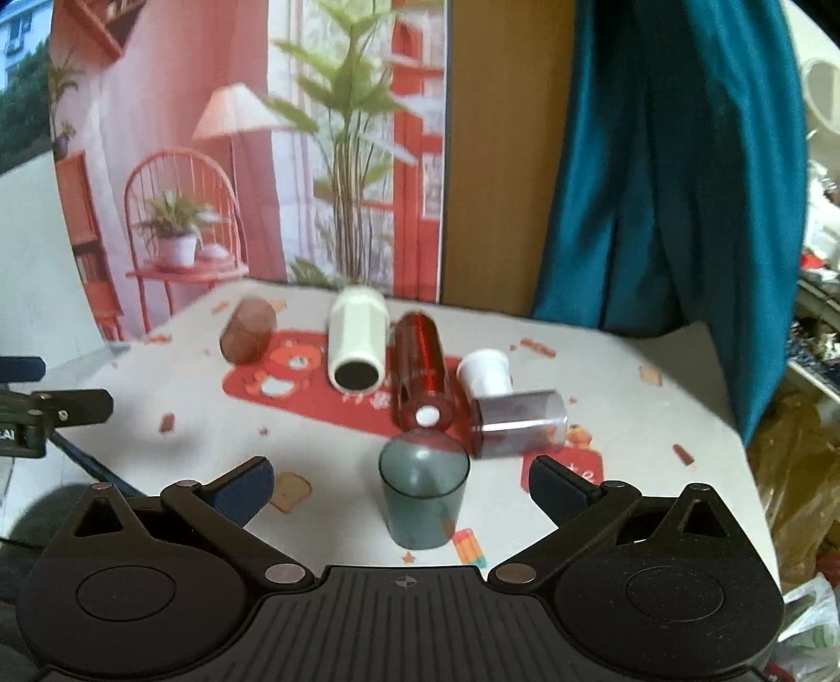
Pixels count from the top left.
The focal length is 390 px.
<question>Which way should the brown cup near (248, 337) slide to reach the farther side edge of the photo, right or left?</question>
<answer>right</answer>
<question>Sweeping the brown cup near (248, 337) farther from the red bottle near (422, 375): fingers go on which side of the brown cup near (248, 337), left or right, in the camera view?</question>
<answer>right</answer>
